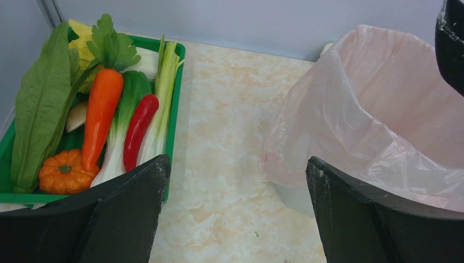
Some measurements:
Input: The green tray at pixel (71,141) is the goal: which vertical direction on screen gets the carrot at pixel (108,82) there? Return JSON.
Output: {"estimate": "down"}
Input: Toward the carrot, does the small orange pumpkin need to move up or down in the image? Return JSON.
Output: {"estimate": "up"}
Input: Does the carrot have to move left or right to be centred horizontally in the picture? Return JSON.
Output: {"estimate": "right"}
Input: Assuming the camera doesn't move, which way should the small orange pumpkin be pushed sideways so it sits in the horizontal centre of the image? Return JSON.
Output: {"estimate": "right"}
